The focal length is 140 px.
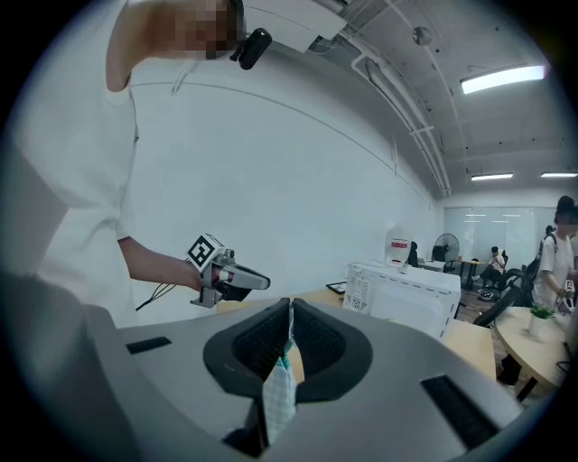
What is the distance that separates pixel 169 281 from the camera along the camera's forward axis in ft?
0.748

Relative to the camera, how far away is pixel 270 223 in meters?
0.873

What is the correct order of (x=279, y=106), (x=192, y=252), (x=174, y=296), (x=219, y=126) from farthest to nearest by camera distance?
1. (x=279, y=106)
2. (x=219, y=126)
3. (x=174, y=296)
4. (x=192, y=252)

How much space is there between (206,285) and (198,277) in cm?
2.6

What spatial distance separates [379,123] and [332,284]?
234.4 cm

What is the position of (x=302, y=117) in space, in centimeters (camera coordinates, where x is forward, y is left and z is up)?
(93.8, -9.3, 95.2)

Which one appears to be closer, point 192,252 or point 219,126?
point 192,252

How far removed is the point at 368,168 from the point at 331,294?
1381mm

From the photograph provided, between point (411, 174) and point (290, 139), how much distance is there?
263.8 centimetres

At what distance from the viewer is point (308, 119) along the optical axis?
0.966 metres

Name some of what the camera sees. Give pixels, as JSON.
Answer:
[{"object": "checked fabric", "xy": [278, 398]}]

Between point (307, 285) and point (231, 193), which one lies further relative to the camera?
point (307, 285)

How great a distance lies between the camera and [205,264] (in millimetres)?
256

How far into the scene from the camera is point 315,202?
1.025 metres

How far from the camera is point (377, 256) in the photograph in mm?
1484

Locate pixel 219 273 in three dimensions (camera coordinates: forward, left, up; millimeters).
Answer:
(271, 155, -91)

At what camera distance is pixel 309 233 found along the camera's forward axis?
1011mm

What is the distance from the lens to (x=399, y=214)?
68.48 inches
